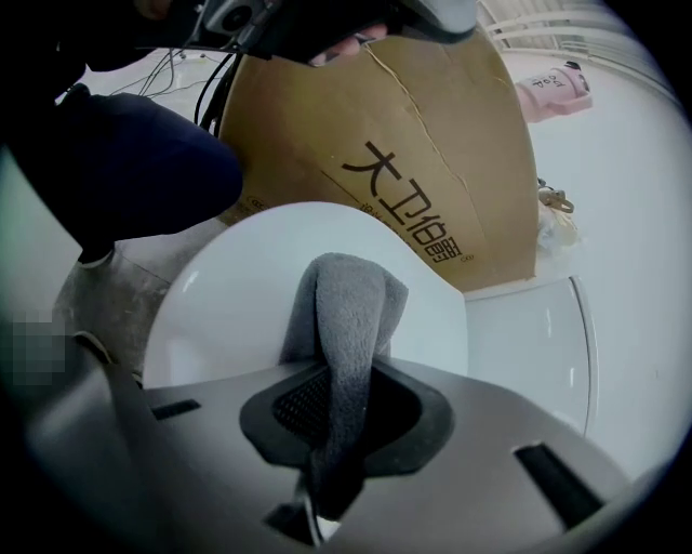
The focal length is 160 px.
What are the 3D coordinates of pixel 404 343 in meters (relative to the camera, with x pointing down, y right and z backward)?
(0.080, 0.066, -0.179)

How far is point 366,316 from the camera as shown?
0.322 ft

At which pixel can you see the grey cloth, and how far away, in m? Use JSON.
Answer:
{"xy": [344, 325], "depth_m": 0.094}

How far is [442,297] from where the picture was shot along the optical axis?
0.27 meters

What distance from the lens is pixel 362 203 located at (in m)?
0.30

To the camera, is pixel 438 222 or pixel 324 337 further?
pixel 438 222

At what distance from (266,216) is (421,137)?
22.7 centimetres

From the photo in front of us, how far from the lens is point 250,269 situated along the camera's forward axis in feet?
0.30

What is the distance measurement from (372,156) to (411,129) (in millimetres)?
69

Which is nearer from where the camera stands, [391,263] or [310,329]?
[310,329]

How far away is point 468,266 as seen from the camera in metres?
0.40

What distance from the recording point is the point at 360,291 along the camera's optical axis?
10.3cm

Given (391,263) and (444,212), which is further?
(444,212)

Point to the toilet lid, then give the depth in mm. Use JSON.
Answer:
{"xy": [239, 292], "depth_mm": 84}

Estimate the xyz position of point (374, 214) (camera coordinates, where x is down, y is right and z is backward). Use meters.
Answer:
(-0.123, 0.051, -0.315)

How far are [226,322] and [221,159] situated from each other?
0.25m

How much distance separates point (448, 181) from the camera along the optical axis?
22.1 centimetres

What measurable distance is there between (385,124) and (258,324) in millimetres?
265

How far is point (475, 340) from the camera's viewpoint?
30.0 centimetres
